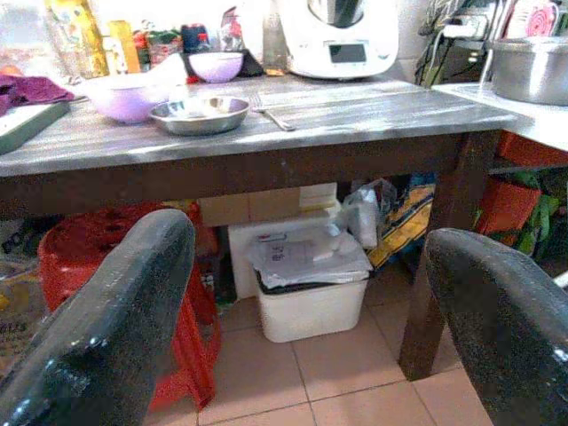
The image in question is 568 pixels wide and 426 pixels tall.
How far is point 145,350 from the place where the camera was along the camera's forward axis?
0.070 metres

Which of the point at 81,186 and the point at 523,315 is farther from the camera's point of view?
the point at 81,186

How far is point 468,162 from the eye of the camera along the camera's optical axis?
2.135ft

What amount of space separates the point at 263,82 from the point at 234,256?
21.16 inches

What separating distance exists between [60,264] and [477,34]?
3.797 feet

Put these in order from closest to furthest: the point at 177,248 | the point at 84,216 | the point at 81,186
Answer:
the point at 177,248 < the point at 81,186 < the point at 84,216

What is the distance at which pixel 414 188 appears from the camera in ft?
3.440

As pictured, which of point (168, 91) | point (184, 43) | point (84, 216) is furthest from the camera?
point (184, 43)

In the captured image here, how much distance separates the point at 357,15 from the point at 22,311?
1157mm

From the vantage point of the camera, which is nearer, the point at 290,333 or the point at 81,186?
the point at 81,186

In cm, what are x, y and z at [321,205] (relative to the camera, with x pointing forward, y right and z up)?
(119.9, 11.0, 2.4)

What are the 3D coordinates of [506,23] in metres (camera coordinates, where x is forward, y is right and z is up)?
(0.880, 0.534, 0.464)

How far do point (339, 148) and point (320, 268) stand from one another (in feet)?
1.651

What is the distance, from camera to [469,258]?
0.272 ft

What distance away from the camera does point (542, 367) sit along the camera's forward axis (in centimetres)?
6.1

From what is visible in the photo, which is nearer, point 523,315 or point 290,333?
point 523,315

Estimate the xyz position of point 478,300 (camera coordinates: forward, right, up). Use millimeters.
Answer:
(78, 42, -19)

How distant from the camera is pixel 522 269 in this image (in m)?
0.073

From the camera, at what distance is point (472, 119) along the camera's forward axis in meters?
0.595

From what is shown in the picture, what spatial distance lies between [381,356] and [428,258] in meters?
1.072

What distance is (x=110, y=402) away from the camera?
2.37 inches

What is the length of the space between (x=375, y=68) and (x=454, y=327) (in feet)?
3.005

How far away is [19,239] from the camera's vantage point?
3.174 ft
